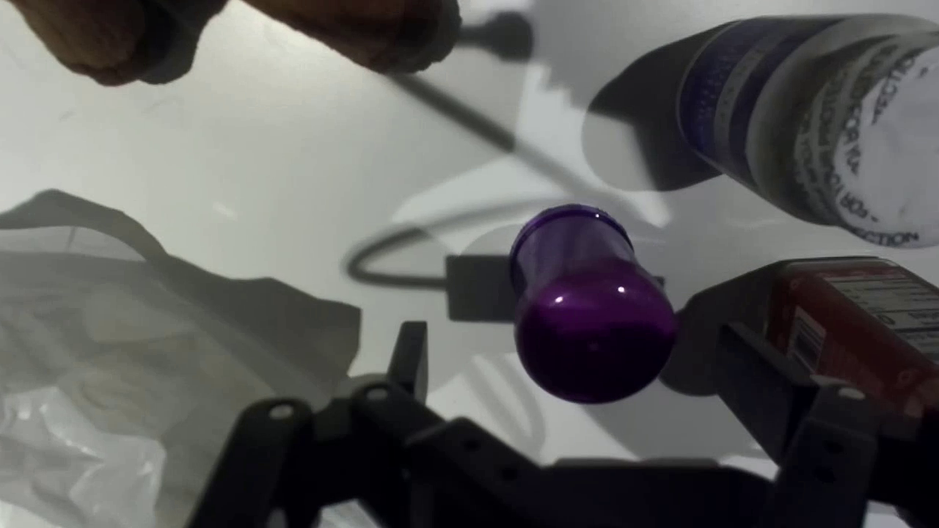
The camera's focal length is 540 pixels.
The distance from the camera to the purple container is 5 inches.
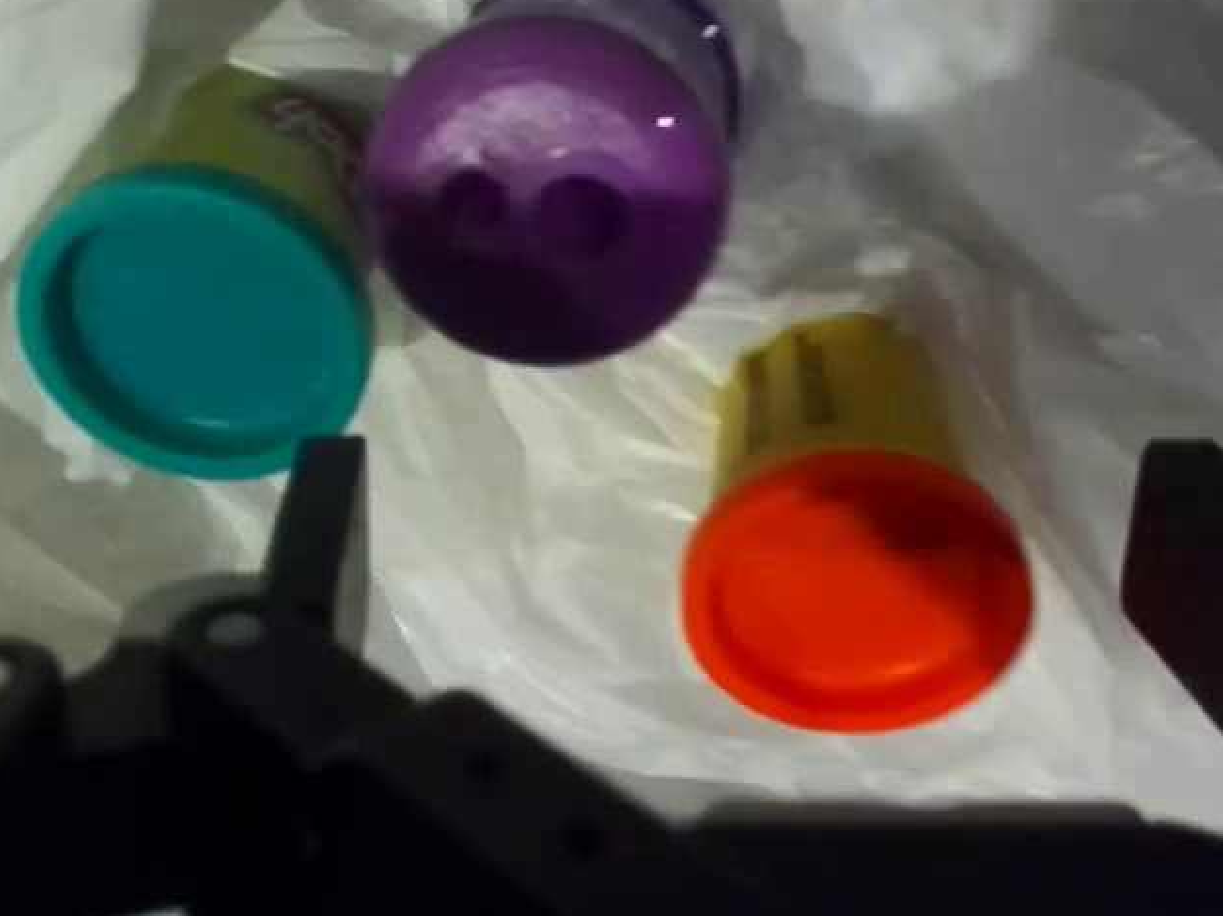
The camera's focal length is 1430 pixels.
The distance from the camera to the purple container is 7 inches.
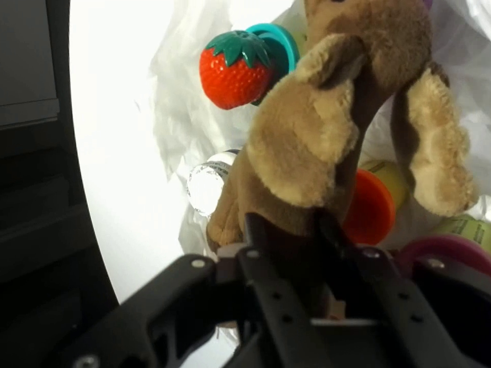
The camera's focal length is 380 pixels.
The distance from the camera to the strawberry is 8 inches.
